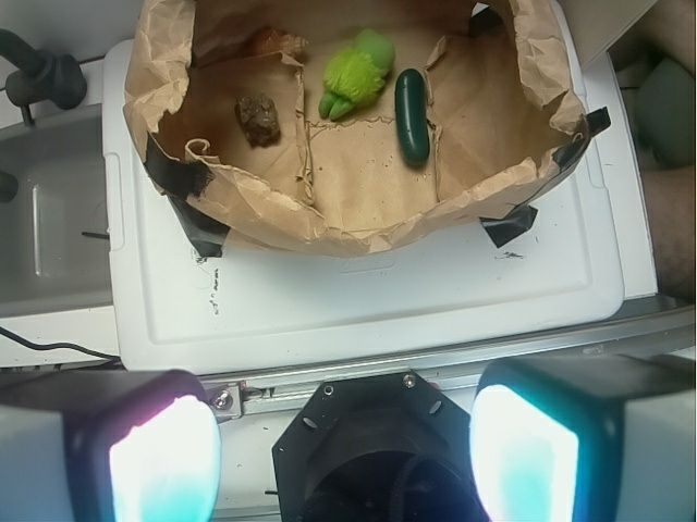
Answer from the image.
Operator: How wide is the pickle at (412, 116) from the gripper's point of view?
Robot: About 24 mm.
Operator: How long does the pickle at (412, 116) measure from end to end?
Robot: About 77 mm.
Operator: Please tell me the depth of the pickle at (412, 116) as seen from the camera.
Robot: About 275 mm.
